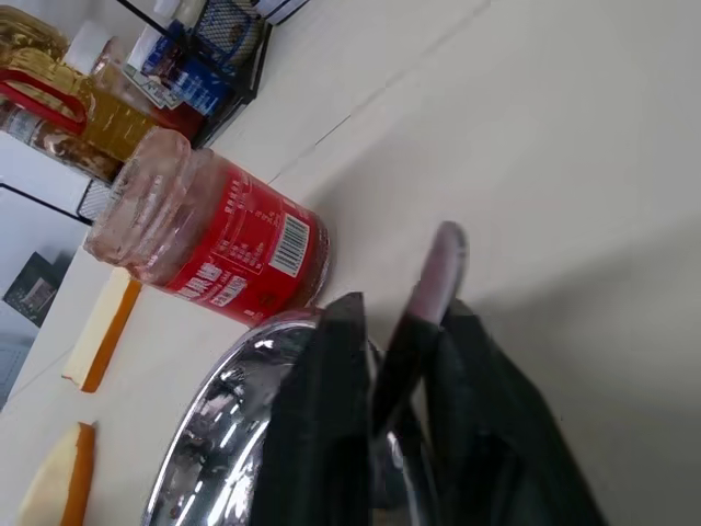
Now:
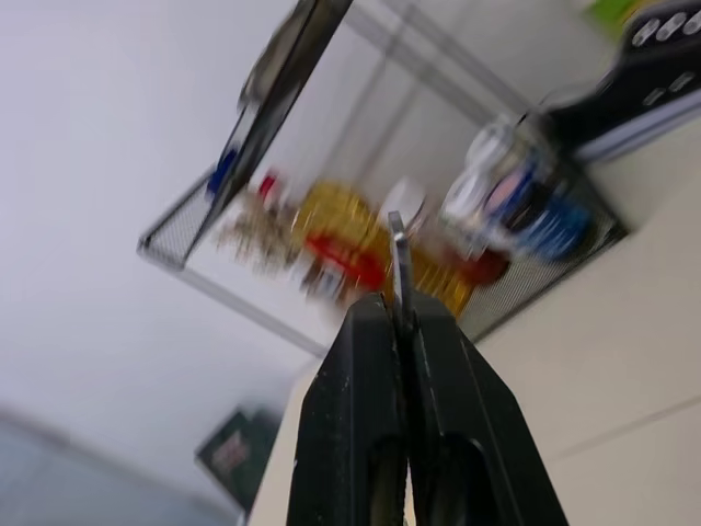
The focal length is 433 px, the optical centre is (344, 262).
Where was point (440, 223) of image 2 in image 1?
[129, 67]
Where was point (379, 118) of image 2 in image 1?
out of view
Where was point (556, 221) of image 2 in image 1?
[198, 82]
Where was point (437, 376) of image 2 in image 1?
on the gripper
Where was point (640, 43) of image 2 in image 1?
out of view
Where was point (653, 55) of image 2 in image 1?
out of view
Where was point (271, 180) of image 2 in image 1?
out of view
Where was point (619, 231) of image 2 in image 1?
[245, 95]
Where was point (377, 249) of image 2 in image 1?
[75, 93]
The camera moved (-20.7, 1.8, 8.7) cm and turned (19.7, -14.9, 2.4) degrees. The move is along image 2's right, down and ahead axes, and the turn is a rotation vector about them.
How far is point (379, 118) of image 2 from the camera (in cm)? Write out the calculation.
Same point in image 1: out of view, so can't triangulate
Depth by eye ≈ 58.2 cm
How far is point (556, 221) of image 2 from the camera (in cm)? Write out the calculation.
Same point in image 1: (198, 82)
Lens distortion: small
With the camera's turn undone = (198, 82) rotated by (-19.7, 14.9, -2.4) degrees = (319, 249)
Disparity in x = 319 − 556 = -237 px
Pixels from centre = 319 − 344 = -25 px
Depth = (focal length × move right − pixels from centre × move ahead) ÷ disparity = (433 × (-20.7) − (-25) × 8.7) ÷ (-237) = (-8963.1 − (-217.5)) ÷ (-237) = -8745.6 ÷ (-237) = 36.9 cm
